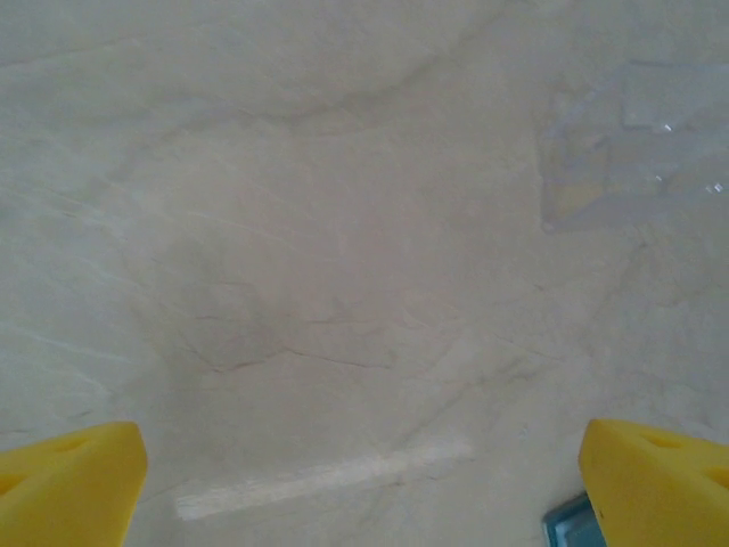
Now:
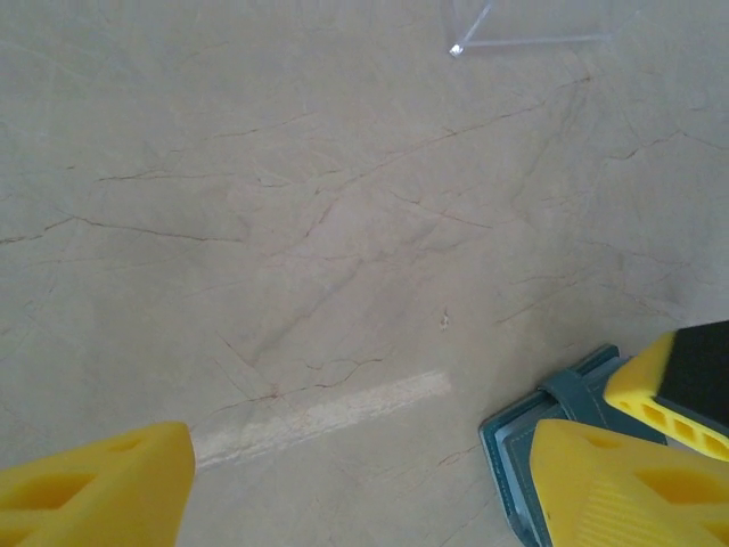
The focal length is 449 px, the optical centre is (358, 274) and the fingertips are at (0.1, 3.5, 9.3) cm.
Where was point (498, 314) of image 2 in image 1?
[563, 428]
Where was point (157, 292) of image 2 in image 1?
[331, 403]
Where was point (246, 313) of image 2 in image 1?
[386, 421]
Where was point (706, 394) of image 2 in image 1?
out of view
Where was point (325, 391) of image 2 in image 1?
[433, 482]
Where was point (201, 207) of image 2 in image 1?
[365, 343]
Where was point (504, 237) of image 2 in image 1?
[572, 368]
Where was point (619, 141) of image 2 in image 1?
[665, 293]
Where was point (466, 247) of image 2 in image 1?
[543, 375]
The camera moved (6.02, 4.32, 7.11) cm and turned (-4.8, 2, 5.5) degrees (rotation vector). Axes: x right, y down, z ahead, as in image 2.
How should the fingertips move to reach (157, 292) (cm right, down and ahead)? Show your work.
Same point in image 1: (331, 403)
Lens distortion: small
With the camera's turn undone = (331, 403) rotated by (4.8, -2, -5.5) degrees = (326, 366)
Parallax in x = 326 − 157 = 169 px
Pixels from centre = 326 − 358 = -32 px
Depth = (focal length × move right − pixels from centre × move ahead) / parallax = (449 × 6.02 − (-32) × 7.11) / 169 = (2702.98 − (-227.52)) / 169 = 2930.5 / 169 = 17.3 cm
Right of the camera = (x − centre x) × depth / focal length = (157 − 358) × 17.3 / 449 = -7.7 cm
Down from the camera = (y − centre y) × depth / focal length = (292 − 274) × 17.3 / 449 = 0.7 cm
From the fingertips = (right, down, depth) − fingertips = (-7.7, 0.7, 17.3) − (0.1, 3.5, 9.3) = (-7.8, -2.8, 8.0) cm
If I closed now, would that point be between the fingertips? no
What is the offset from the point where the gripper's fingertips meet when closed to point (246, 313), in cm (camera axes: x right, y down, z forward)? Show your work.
Same point in image 1: (386, 421)
Lens distortion: small
With the camera's turn undone = (386, 421) rotated by (4.8, -2, -5.5) degrees = (382, 378)
Parallax in x = 382 − 246 = 136 px
Pixels from centre = 382 − 358 = 24 px
Depth = (focal length × move right − pixels from centre × move ahead) / parallax = (449 × 6.02 − 24 × 7.11) / 136 = (2702.98 − 170.64) / 136 = 2532.34 / 136 = 18.6 cm
Right of the camera = (x − centre x) × depth / focal length = (246 − 358) × 18.6 / 449 = -4.6 cm
Down from the camera = (y − centre y) × depth / focal length = (313 − 274) × 18.6 / 449 = 1.6 cm
From the fingertips = (right, down, depth) − fingertips = (-4.6, 1.6, 18.6) − (0.1, 3.5, 9.3) = (-4.7, -1.9, 9.3) cm
If I closed now, would that point be between the fingertips? no
